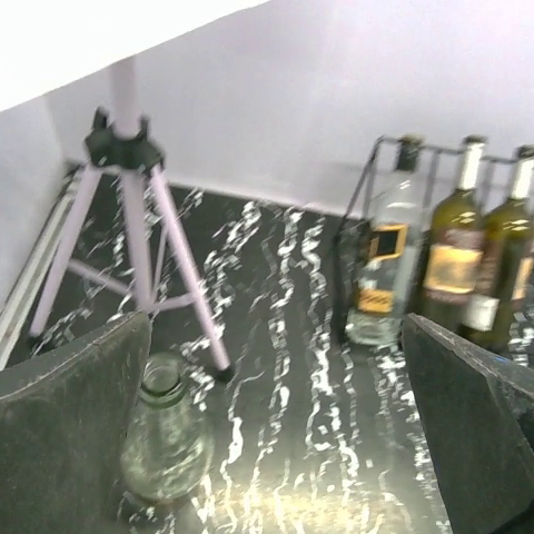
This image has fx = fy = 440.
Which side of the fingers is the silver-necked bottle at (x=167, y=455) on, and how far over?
86 mm to the left
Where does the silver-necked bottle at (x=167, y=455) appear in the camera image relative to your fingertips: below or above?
Below
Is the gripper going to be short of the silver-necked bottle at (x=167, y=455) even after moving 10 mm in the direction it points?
Yes
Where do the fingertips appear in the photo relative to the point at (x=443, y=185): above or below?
Below
